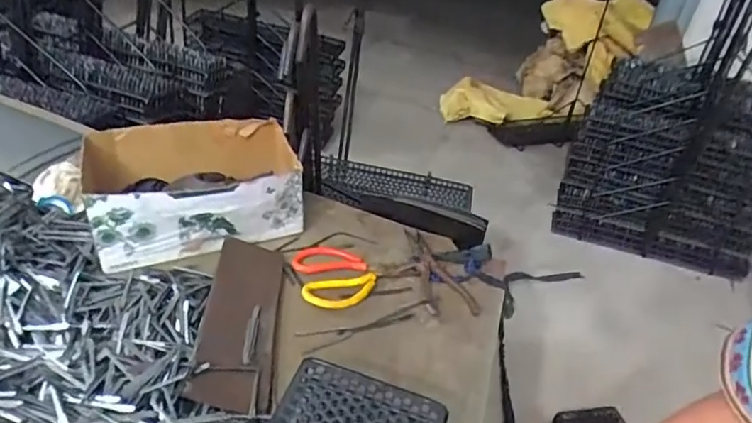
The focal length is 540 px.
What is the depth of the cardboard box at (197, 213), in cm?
80.1
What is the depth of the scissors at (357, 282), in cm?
75.8
